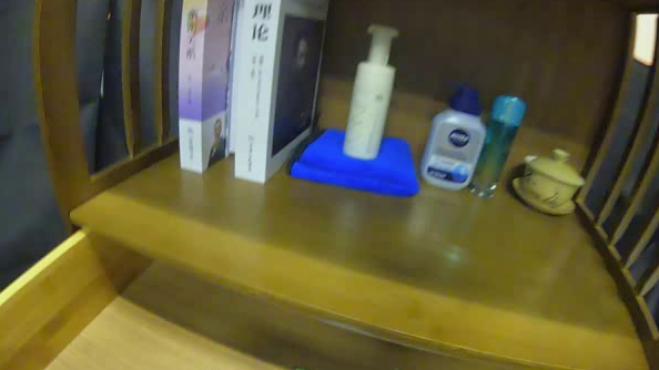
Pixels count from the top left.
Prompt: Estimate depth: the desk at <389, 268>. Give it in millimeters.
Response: I'd estimate 263 millimeters.

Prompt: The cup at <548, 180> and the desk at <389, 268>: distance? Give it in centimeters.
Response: They're about 26.4 centimeters apart.

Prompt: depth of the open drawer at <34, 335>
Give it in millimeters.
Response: Maybe 203 millimeters.

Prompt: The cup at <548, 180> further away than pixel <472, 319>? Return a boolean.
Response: True

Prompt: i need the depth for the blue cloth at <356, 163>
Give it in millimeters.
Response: 375 millimeters or so.

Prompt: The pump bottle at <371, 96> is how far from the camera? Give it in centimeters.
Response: 39.1 centimeters, roughly.

